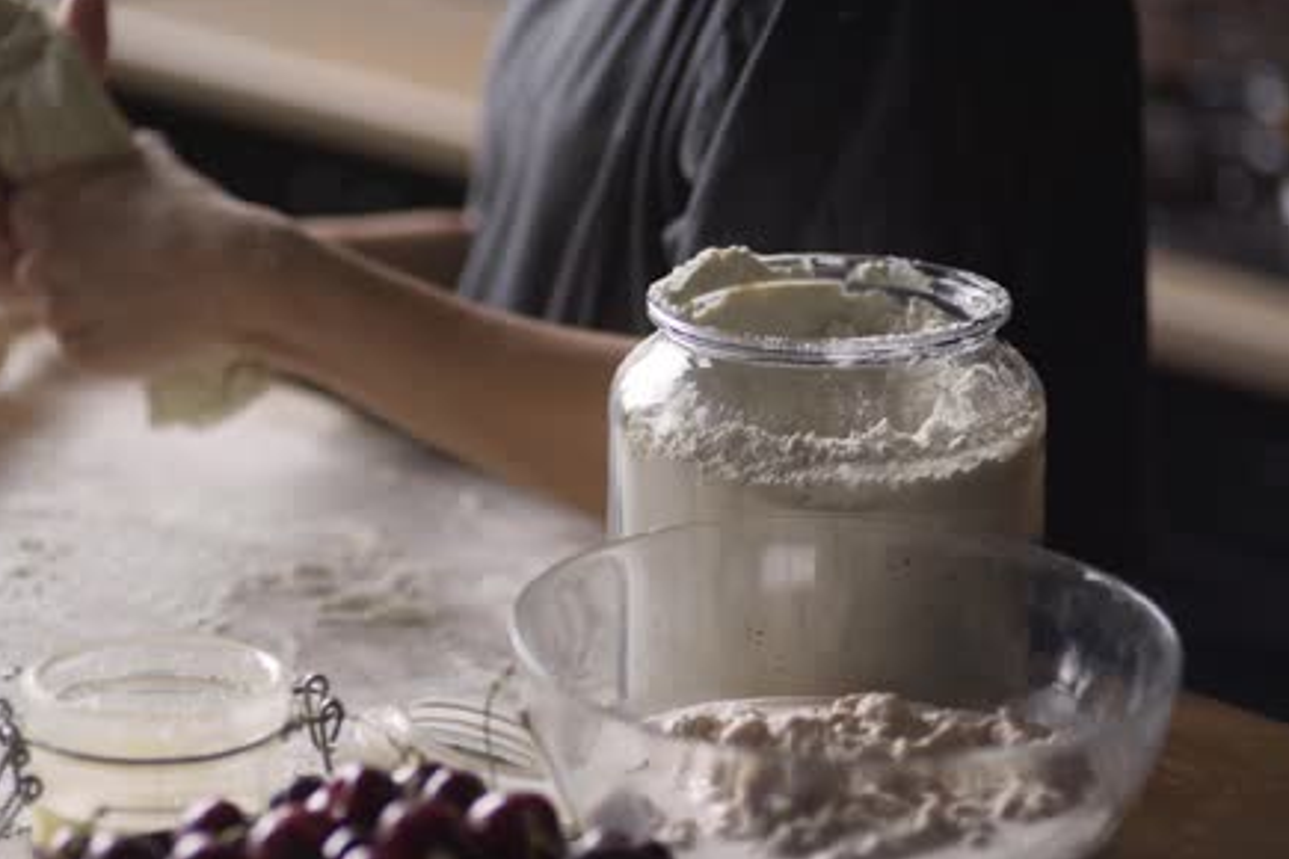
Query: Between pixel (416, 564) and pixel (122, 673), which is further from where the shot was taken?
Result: pixel (416, 564)
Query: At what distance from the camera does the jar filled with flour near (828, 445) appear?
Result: 124 cm
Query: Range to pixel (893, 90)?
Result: 140 cm
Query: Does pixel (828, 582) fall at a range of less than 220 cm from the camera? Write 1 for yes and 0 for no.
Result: 1
